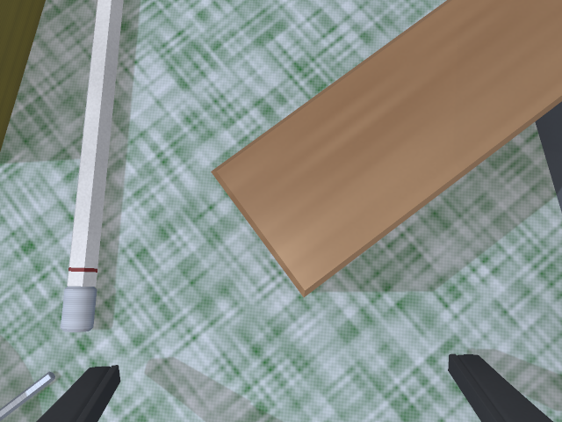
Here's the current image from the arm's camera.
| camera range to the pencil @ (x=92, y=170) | 14.3 centimetres |
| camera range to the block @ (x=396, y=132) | 9.6 centimetres |
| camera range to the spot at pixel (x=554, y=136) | 14.0 centimetres |
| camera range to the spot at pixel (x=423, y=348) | 13.9 centimetres |
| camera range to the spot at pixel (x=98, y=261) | 14.7 centimetres |
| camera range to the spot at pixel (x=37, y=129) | 15.5 centimetres |
